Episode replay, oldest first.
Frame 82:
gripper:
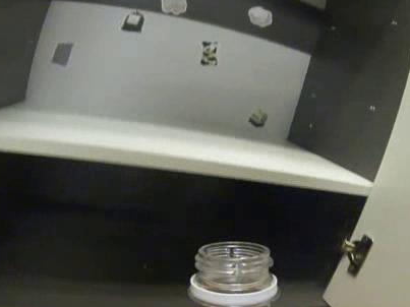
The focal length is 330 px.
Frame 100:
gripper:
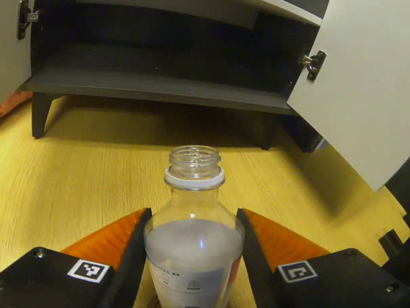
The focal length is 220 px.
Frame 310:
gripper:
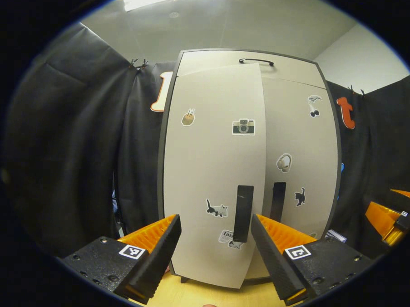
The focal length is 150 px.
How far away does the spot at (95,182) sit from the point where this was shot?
21.1 inches or so.

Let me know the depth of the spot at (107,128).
The spot at (107,128) sits about 24.3 inches away.

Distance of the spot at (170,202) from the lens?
11.6 inches from the camera.

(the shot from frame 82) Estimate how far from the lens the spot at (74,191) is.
Roughly 20.2 inches from the viewpoint.

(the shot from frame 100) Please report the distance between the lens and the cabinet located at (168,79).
Roughly 12.8 inches from the viewpoint.

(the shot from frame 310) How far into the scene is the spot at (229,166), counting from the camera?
That's 9.7 inches.

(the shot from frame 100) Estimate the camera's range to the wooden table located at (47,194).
9.3 inches from the camera.

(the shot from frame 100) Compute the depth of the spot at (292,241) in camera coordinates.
Around 4.3 inches.

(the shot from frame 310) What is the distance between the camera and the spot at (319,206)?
Depth: 11.0 inches.

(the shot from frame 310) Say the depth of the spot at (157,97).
About 29.0 inches from the camera.

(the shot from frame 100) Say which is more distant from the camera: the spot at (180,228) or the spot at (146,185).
I'd go with the spot at (146,185).

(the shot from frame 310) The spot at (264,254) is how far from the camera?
Roughly 3.1 inches from the viewpoint.

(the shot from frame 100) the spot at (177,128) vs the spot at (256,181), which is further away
That would be the spot at (177,128).

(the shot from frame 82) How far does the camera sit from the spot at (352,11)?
18.7 inches, roughly.

